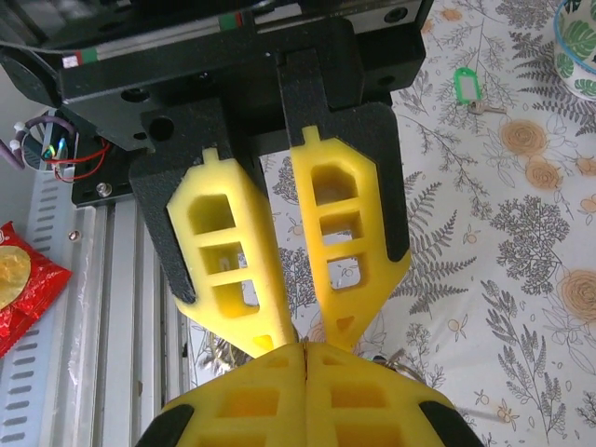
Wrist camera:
What distance is the small green-and-white leaf-patterned bowl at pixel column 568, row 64 from the robot's fingertips? Use cm. A rough figure will do. 36 centimeters
